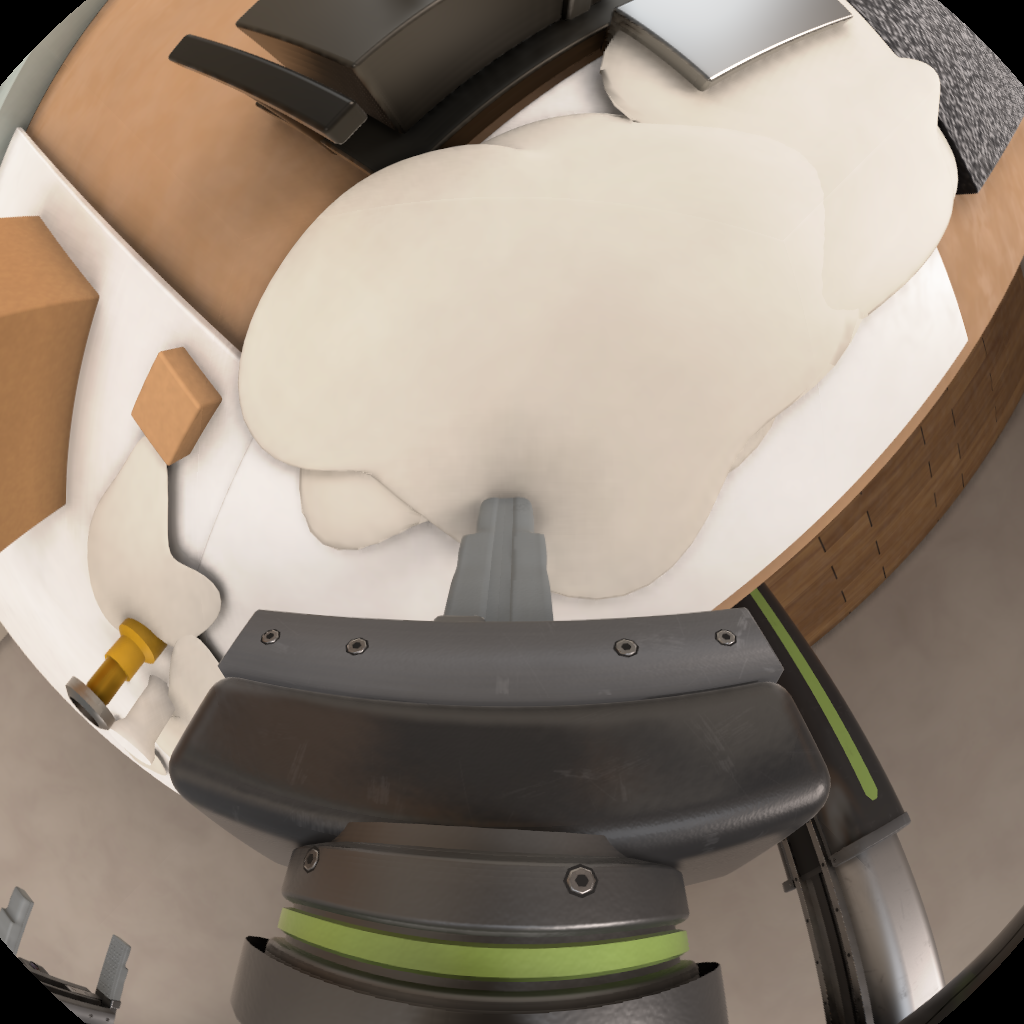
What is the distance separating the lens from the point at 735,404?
0.457ft

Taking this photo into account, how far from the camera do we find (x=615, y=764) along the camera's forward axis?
1.85 inches

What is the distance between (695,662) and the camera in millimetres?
63

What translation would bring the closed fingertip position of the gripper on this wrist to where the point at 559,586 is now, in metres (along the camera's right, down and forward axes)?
(0.024, 0.031, 0.018)

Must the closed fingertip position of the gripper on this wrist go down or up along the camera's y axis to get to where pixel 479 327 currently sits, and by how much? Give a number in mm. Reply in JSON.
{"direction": "up", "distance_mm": 68}

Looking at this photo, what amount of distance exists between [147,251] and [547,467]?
0.26m

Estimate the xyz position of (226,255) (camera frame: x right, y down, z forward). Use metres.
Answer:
(-0.142, -0.128, 0.135)

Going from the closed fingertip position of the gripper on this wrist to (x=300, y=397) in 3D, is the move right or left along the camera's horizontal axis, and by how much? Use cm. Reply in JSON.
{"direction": "left", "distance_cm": 8.3}

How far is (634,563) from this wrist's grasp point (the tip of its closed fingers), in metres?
0.06

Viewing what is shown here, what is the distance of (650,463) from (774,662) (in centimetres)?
10.4

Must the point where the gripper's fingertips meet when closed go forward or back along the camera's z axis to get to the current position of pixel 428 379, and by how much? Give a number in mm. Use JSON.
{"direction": "back", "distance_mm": 25}

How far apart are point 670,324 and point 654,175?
0.06m

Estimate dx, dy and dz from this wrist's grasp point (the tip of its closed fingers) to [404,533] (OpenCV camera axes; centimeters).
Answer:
(-4.8, 0.7, 1.8)

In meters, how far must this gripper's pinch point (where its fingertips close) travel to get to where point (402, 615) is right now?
0.09

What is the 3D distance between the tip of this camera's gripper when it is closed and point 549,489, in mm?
21

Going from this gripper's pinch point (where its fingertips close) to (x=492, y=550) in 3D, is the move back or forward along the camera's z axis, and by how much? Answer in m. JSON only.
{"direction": "back", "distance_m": 0.040}

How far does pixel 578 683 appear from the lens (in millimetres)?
62

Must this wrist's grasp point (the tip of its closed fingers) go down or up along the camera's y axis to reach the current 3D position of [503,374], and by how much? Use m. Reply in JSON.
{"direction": "up", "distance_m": 0.052}

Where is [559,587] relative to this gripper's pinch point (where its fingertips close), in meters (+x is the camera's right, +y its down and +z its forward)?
(0.024, 0.032, 0.018)

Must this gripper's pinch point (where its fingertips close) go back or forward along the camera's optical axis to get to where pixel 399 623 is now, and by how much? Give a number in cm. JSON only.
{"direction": "back", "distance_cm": 8.8}
